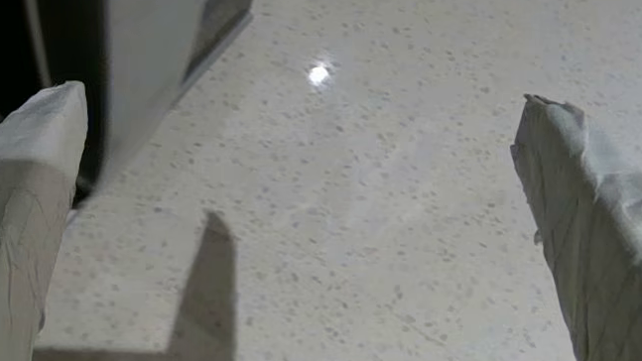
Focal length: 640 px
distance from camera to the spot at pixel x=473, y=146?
334 millimetres
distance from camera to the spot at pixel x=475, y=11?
375 millimetres
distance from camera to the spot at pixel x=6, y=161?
92 millimetres
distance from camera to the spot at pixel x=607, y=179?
100 millimetres
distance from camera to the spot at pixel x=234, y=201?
286 millimetres
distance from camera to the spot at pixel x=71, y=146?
109 millimetres
